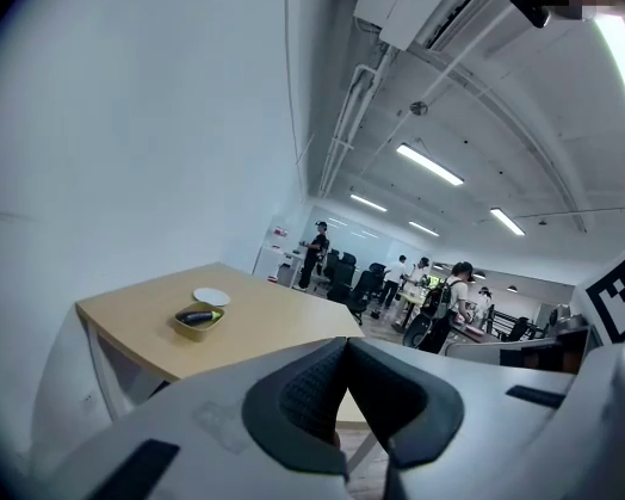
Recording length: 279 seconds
- Next, the distance between the eggplant seen at [198, 319] and pixel [204, 214]. Answer in a sentence.
- The estimated distance from pixel [204, 214] to the eggplant seen at [198, 319] is 2.0 ft.
- depth of pixel [195, 352]
Answer in a sentence.
- The distance between the lens and pixel [195, 352] is 1.3 ft.
- Quick one: the eggplant seen at [198, 319] nearer the lens than pixel [204, 214]? Reply YES or NO.
- YES
- Is pixel [298, 159] more than 5 ft from where the picture was taken? Reply YES or NO.
- YES
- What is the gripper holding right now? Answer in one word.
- Nothing
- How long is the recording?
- 279 seconds
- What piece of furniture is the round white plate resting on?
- On the wooden table
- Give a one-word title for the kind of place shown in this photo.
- Workspace
